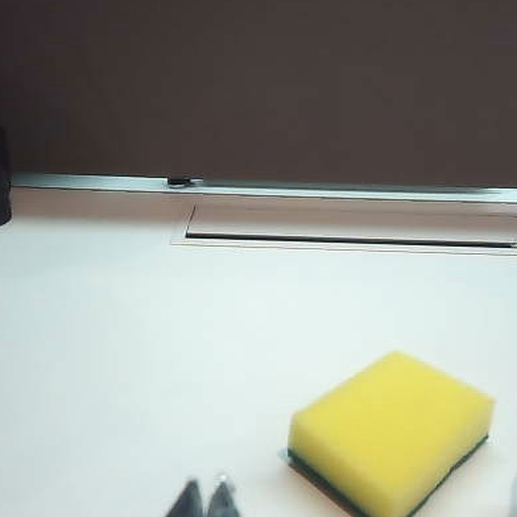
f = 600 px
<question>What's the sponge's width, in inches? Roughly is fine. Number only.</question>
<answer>3</answer>
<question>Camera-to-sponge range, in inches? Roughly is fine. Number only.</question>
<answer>12</answer>
